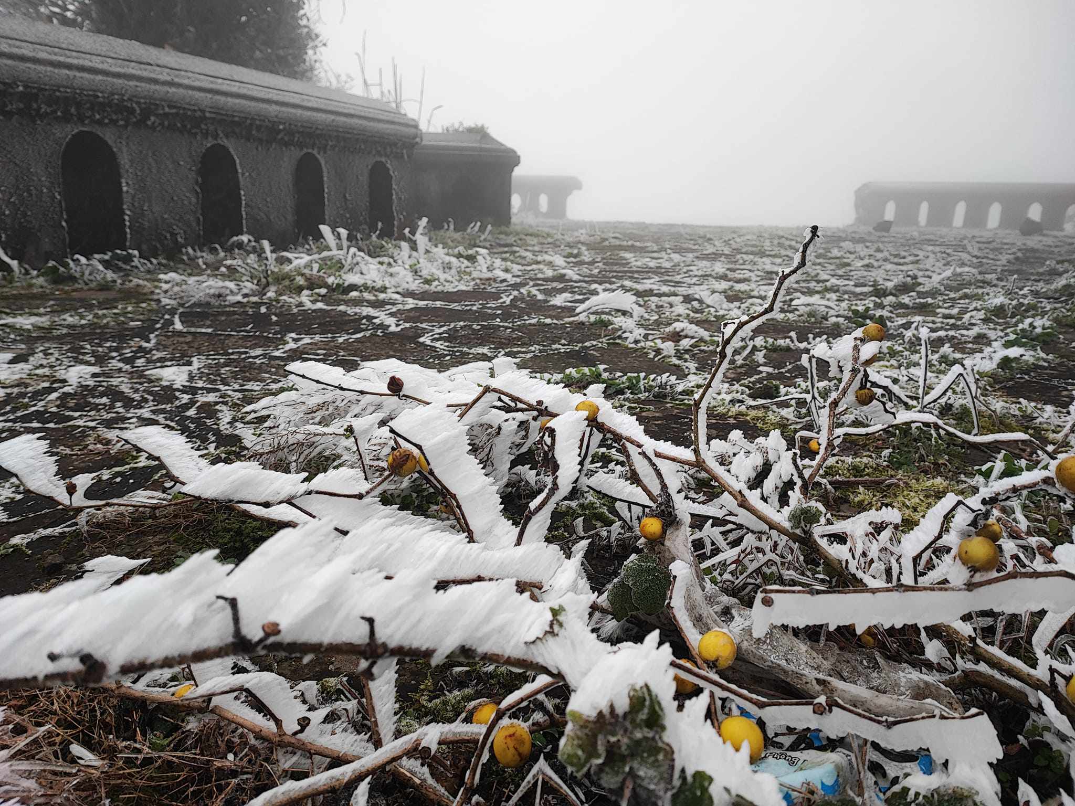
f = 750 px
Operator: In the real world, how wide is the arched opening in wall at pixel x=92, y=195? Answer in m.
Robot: 0.19 m
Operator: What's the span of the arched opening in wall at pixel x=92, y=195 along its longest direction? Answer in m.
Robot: 0.40 m
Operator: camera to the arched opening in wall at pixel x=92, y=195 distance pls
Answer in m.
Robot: 2.48 m
